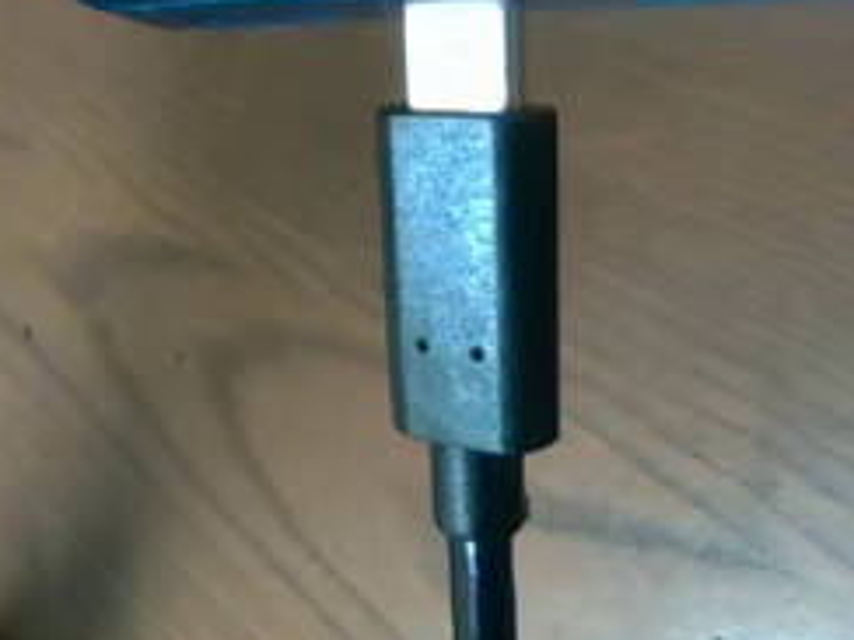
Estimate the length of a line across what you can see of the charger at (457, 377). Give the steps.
True size ≈ 1.3 cm
Edges: (393, 377), (558, 377)
Size in pixels = 558 - 393 = 165 px
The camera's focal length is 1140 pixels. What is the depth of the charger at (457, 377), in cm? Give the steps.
Depth = focal length × true size / size in pixels = 1140 × 1.3 / 165 = 9.0 cm
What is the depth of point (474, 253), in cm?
8.5
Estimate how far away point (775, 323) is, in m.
0.283
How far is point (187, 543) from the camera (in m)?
0.397
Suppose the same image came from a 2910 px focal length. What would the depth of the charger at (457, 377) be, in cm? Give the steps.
Depth = focal length × true size / size in pixels = 2910 × 1.3 / 165 = 22.9 cm
